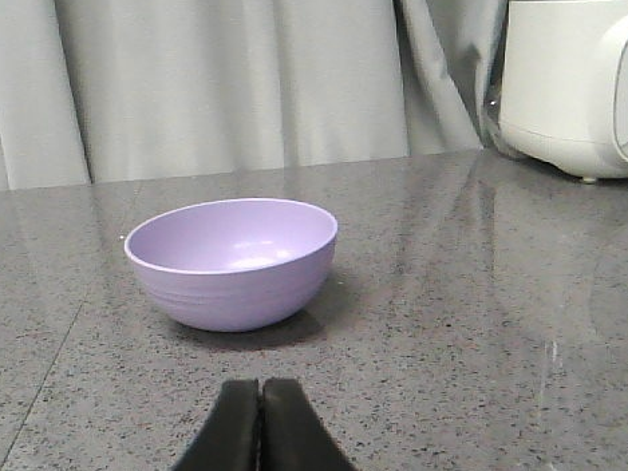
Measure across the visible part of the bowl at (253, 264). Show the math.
True size ≈ 11.5 cm
Opposite edges: (133, 264), (330, 264)
Apparent size = 330 − 133 = 197 px
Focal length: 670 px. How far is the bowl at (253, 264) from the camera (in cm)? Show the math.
Depth = focal length × true size / apparent size = 670 × 11.5 / 197 = 39.1 cm
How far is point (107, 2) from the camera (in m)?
0.75
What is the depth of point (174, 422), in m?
0.33
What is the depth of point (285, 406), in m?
0.10
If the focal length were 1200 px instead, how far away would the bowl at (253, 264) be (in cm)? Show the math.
Depth = focal length × true size / apparent size = 1200 × 11.5 / 197 = 70.1 cm
